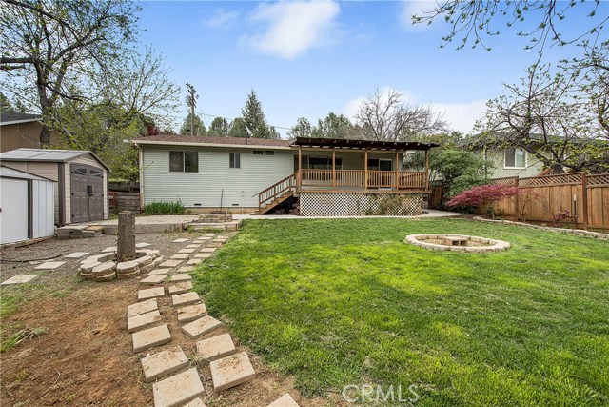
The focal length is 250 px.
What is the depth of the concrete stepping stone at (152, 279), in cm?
329.5
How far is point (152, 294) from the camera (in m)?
2.854
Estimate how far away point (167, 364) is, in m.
1.684
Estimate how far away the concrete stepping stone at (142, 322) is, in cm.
224.7
